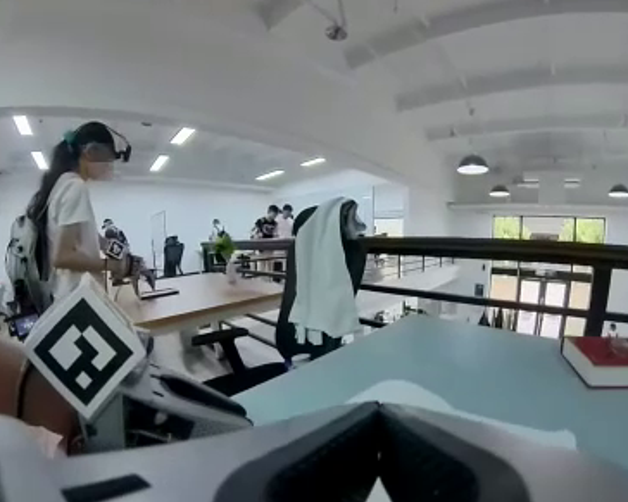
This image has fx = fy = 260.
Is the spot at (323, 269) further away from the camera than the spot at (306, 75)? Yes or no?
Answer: no
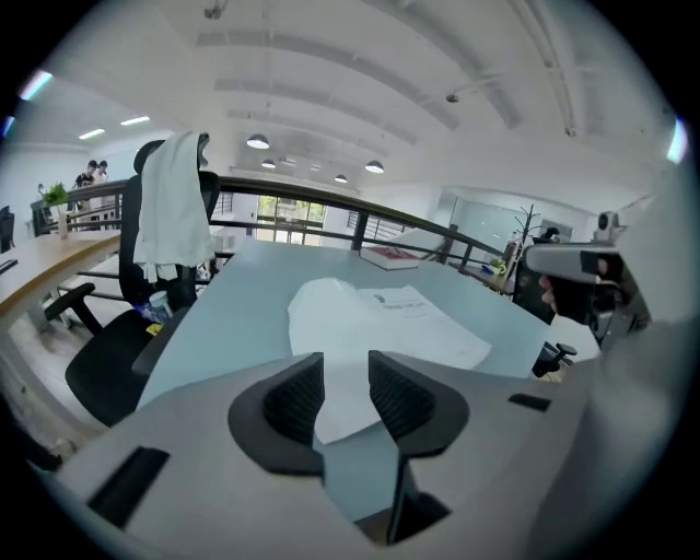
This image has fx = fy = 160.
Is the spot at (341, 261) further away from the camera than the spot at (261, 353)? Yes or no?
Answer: yes
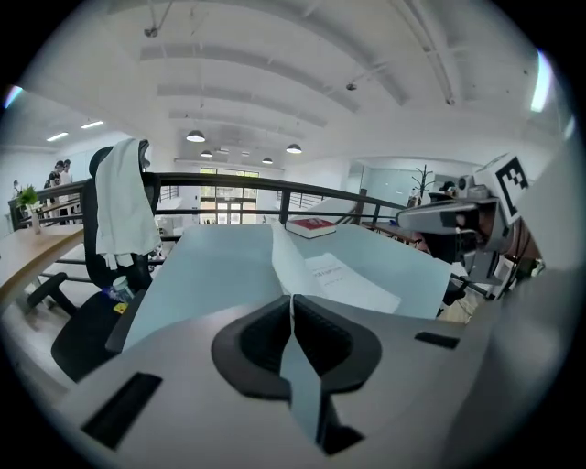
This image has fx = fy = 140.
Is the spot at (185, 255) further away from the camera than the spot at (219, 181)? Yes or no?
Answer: no
